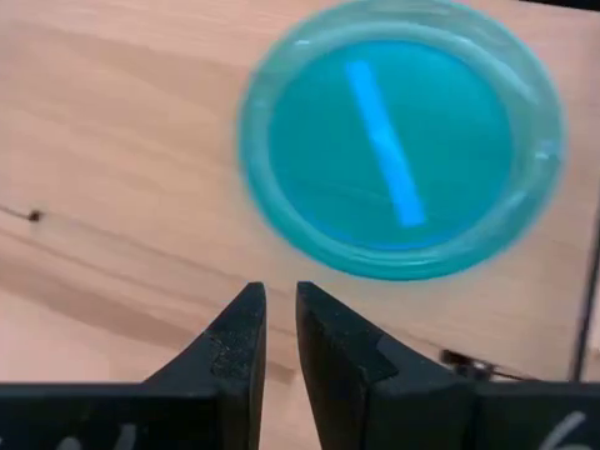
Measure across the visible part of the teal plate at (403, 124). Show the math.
True span ≈ 16.9 cm
Edge pixels: (239, 140), (564, 140)
Apparent span = 564 − 239 = 325 px
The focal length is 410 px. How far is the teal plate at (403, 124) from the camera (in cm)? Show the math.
Distance from the camera = focal length × true span ÷ apparent span = 410 × 16.9 ÷ 325 = 21.3 cm
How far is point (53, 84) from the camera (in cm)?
25.9
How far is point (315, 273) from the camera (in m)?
0.204
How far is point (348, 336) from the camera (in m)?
0.073
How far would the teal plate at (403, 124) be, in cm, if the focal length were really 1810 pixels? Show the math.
Distance from the camera = focal length × true span ÷ apparent span = 1810 × 16.9 ÷ 325 = 94.1 cm
